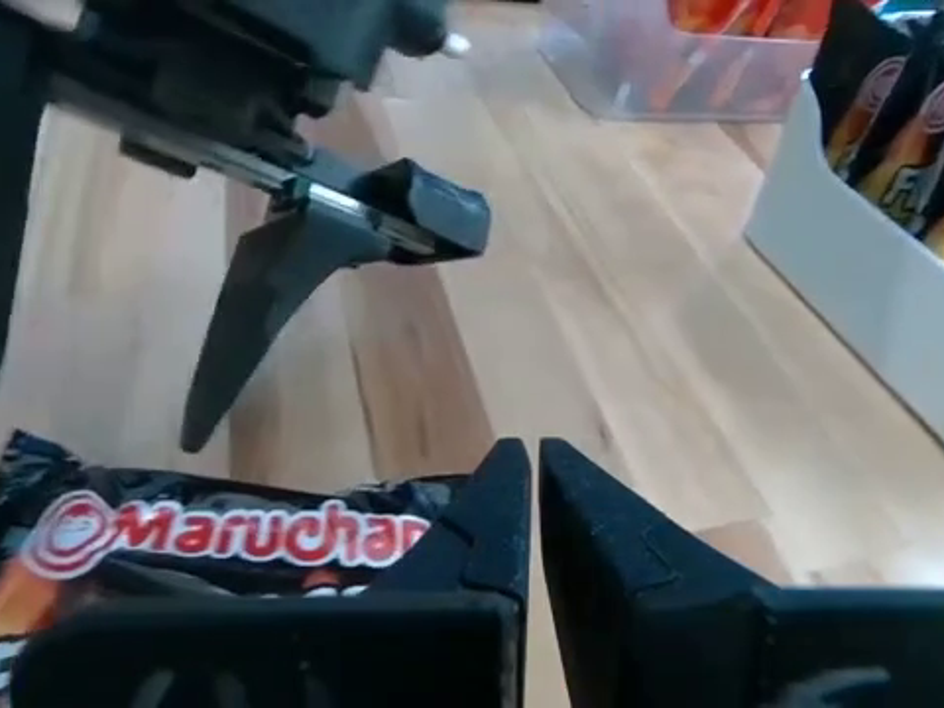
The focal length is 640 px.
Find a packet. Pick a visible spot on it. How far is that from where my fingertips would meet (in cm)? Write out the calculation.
Where the fingertips would meet: pixel (540, 464), depth: about 10.9 cm
Packet: pixel (862, 52), depth: about 26.6 cm
Ahead = object depth - fingertip depth = 26.6 - 10.9 = 15.7 cm
Right of the fingertips: about 15.0 cm
Down from the fingertips: about -14.6 cm
Total distance = sqrt(ahead^2 + right^2 + down^2) = sqrt(15.7^2 + 15.0^2 + (-14.6)^2) = 26.2 cm
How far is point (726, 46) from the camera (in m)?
0.39
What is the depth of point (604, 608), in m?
0.07
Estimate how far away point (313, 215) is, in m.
0.17
